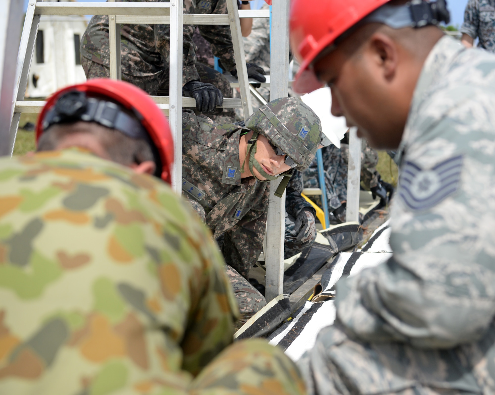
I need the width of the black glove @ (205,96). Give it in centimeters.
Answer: approx. 9.4 cm
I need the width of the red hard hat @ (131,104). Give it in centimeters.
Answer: approx. 22.9 cm
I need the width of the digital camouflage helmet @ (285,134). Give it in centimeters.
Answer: approx. 25.2 cm
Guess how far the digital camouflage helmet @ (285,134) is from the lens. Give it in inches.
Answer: approx. 100.0 in
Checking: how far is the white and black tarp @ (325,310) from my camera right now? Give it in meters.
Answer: approx. 2.578 m
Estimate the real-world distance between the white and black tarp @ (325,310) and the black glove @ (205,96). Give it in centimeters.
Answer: approx. 81.4 cm
